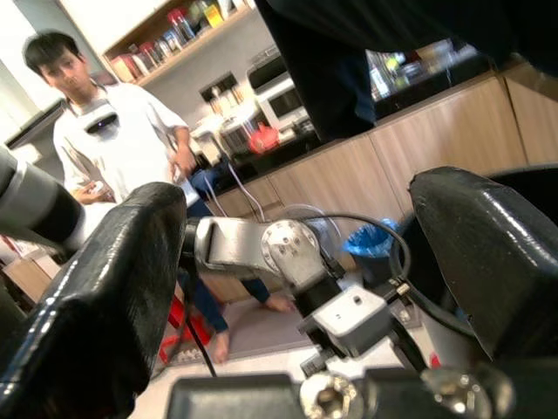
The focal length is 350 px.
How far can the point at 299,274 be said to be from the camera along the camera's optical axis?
31.4cm

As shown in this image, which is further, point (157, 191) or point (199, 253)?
point (199, 253)

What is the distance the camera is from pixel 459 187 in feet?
0.260

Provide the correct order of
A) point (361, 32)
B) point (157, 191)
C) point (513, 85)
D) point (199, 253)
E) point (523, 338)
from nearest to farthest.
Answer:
point (523, 338), point (157, 191), point (199, 253), point (361, 32), point (513, 85)

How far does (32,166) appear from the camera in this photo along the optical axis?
1.059 feet

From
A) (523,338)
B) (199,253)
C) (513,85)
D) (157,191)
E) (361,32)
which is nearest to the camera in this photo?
(523,338)

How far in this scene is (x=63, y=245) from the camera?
1.123 feet

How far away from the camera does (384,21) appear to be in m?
0.418

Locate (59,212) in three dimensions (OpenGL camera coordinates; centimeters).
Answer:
(-21.0, -0.9, -33.5)

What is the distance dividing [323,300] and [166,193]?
0.790 ft

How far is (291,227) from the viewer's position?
13.25 inches

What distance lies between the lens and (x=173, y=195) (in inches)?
3.55

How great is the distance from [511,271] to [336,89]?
0.516 meters

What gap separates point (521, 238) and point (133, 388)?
78 millimetres

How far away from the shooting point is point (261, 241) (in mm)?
334

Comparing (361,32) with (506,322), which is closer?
(506,322)

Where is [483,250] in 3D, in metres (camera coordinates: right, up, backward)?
(0.041, -0.009, -0.070)

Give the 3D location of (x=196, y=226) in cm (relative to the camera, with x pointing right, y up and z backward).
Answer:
(-8.0, -2.2, -34.2)

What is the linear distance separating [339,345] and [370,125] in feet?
1.361

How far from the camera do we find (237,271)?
339 millimetres

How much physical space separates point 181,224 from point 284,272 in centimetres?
23.3

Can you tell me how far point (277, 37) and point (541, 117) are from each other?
3.395 feet
